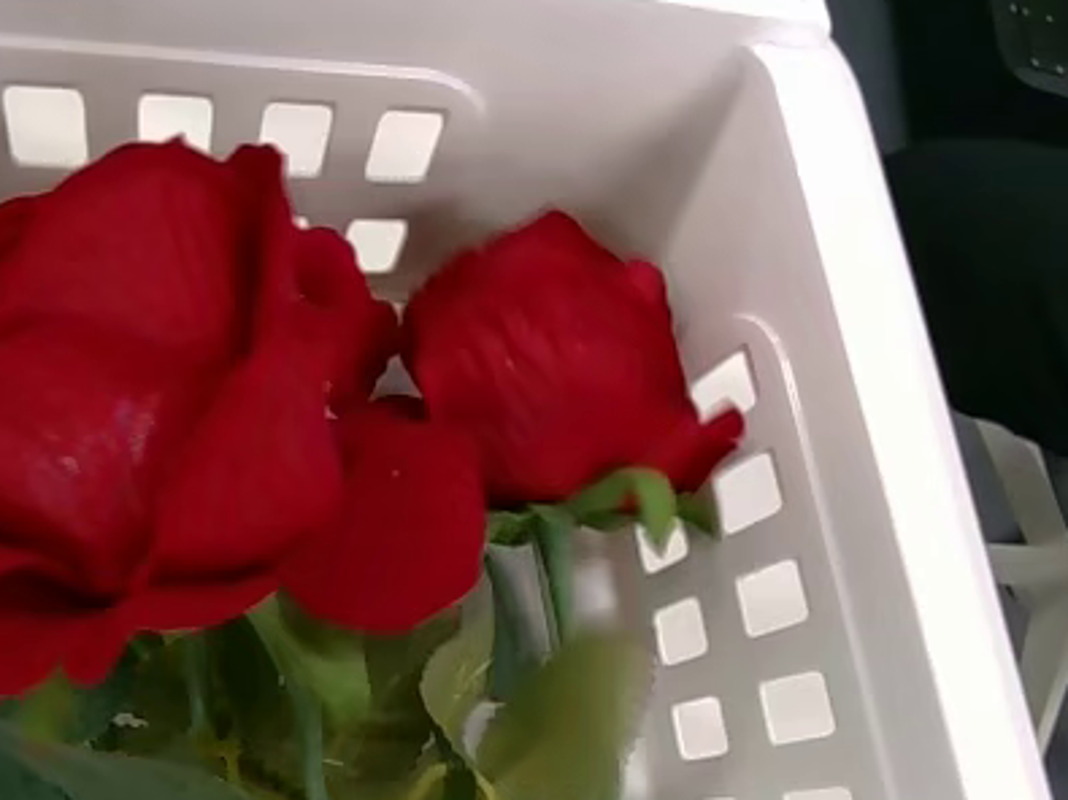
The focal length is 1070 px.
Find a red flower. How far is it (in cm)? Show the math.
Location: (552, 363)
Edges: (487, 245), (614, 468)
Span in pixels = √((614 - 487)² + (468 - 245)²) = 257 px
Actual span ≈ 4.6 cm
Depth = focal length · actual span / span in pixels = 1070 · 4.6 / 257 = 19.2 cm
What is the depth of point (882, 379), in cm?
21.6
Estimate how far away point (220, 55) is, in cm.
20.7
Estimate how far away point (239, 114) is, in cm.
22.2
